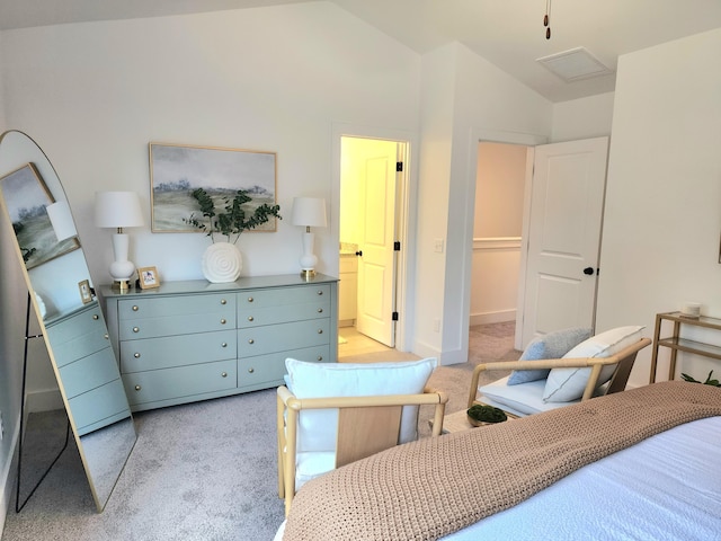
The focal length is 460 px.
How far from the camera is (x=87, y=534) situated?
1.91m

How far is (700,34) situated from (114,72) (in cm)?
378

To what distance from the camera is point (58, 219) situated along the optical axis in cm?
242

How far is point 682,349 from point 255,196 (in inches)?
124

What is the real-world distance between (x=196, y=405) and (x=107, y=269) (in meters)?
1.11

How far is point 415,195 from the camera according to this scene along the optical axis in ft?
14.0

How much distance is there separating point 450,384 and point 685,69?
106 inches

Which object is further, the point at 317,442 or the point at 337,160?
the point at 337,160

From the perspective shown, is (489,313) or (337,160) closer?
(337,160)

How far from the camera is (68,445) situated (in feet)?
8.50

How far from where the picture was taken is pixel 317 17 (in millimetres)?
3695

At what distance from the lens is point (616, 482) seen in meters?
1.30

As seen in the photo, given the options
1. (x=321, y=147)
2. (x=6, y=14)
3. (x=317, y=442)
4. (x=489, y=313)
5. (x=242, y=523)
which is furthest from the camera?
(x=489, y=313)

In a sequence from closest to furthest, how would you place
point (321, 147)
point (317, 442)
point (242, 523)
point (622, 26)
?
point (317, 442)
point (242, 523)
point (622, 26)
point (321, 147)

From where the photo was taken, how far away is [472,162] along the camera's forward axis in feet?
13.1

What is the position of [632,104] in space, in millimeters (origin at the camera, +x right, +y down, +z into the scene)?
(1933, -1181, 3285)

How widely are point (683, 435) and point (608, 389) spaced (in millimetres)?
577

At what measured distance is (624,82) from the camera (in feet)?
10.9

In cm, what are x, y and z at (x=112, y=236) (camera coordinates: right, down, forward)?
(-168, -23, 313)

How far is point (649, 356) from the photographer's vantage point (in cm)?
334

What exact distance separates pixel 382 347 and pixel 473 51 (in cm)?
279

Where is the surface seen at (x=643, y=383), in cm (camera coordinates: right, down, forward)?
(207, 83, 337)

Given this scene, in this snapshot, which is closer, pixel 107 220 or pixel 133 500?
pixel 133 500
